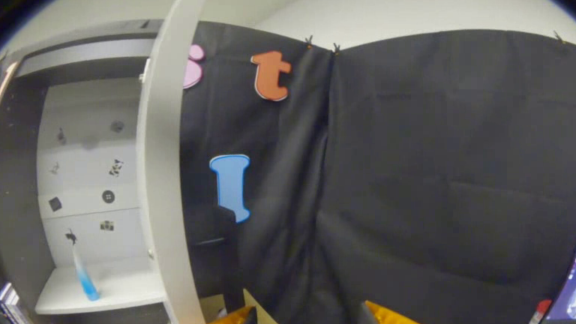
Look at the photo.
Q: Work out how far the white shelf at <123, 290> is from the camera's viewpoint.
A: ~38.5 centimetres.
Q: From this vantage point, how far off is the point at <349, 211>?
A: ~107.6 centimetres.
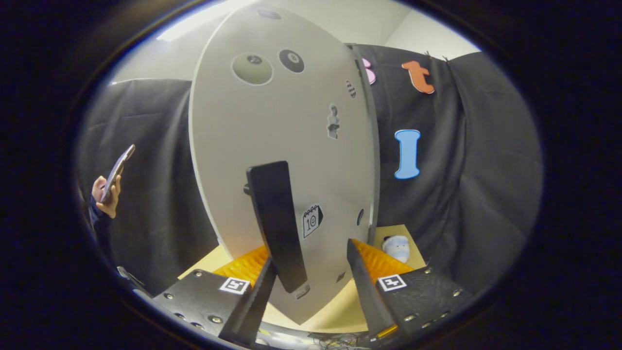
Q: Work out how far the point at <397, 179> is from the camera's viewpoint.
A: ~91.6 centimetres.
Q: From this vantage point, how far off is the point at <192, 201>?
A: ~87.2 centimetres.
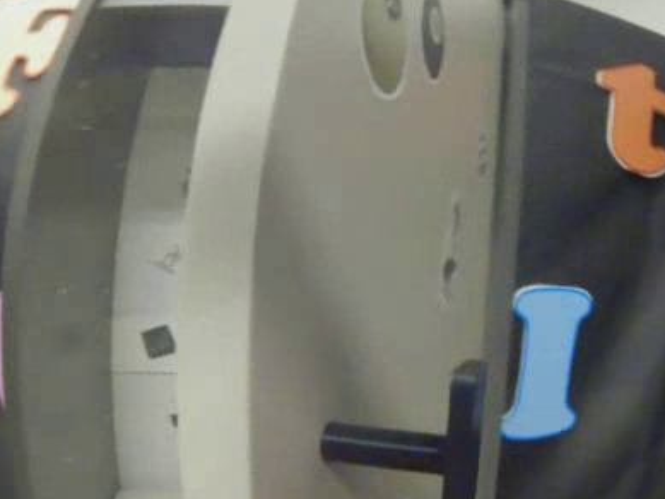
Q: Work out how far the grey cabinet at <58, 311> is from the camera's viewpoint.
A: ~47.6 centimetres.
Q: From this vantage point, how far off is the point at <561, 349>?
A: ~99.9 centimetres.
